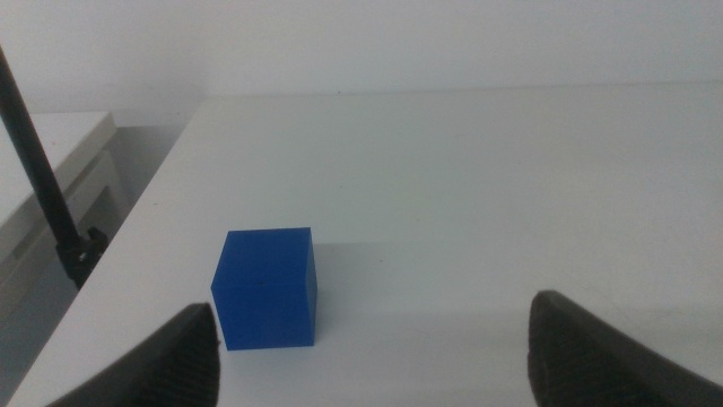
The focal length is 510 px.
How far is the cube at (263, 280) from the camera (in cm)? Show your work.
Real size ≈ 6.9 cm
Endpoints: (261, 229), (267, 349)
Apparent size = √((267 − 261)² + (349 − 229)²) = 120 px
Depth = focal length × real size / apparent size = 510 × 6.9 / 120 = 29.3 cm
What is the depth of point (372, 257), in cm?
36.3
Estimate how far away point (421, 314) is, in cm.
31.6
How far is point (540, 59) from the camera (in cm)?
59.6
